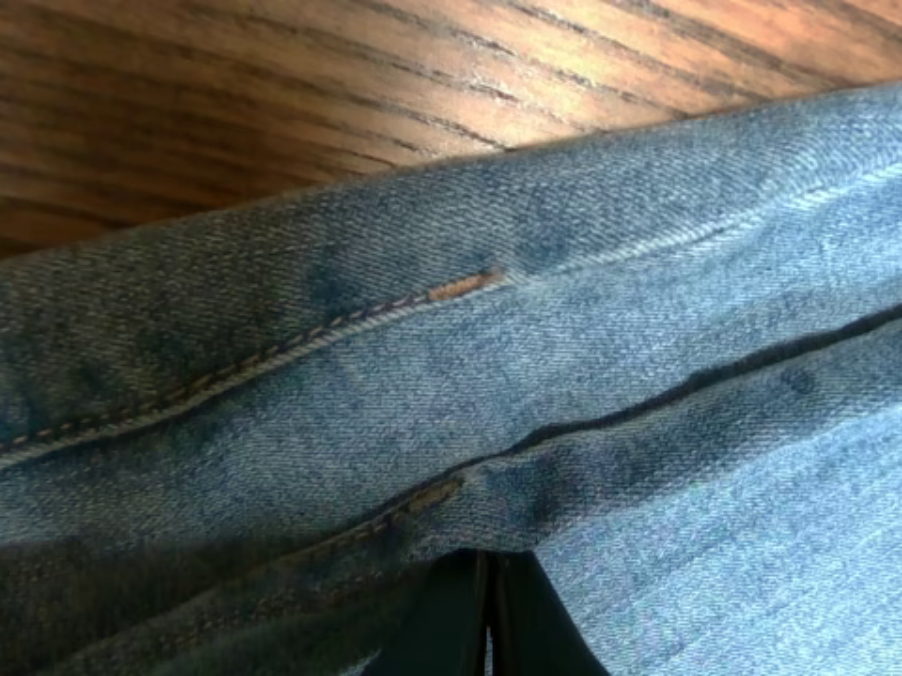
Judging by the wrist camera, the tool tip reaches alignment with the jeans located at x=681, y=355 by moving up.
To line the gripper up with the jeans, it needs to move 3.0cm right.
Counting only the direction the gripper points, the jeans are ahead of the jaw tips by 1.3cm.
